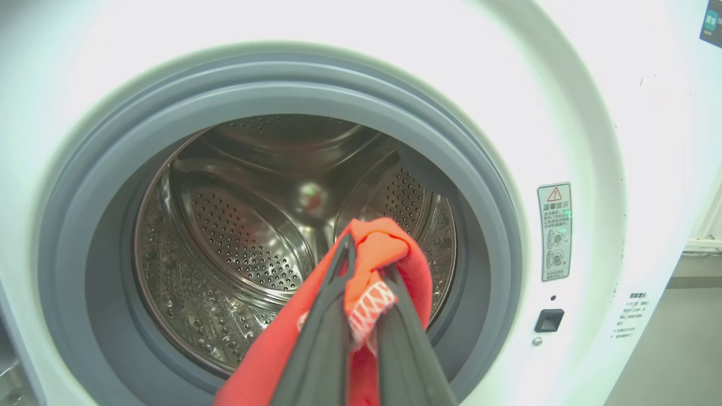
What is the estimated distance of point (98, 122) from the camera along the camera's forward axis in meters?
0.15

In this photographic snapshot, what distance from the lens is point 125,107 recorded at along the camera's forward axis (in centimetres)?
14.7

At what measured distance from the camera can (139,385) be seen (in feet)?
0.74

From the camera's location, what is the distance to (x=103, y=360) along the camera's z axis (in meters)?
0.21

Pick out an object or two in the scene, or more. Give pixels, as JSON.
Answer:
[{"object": "washing machine", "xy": [563, 84]}]
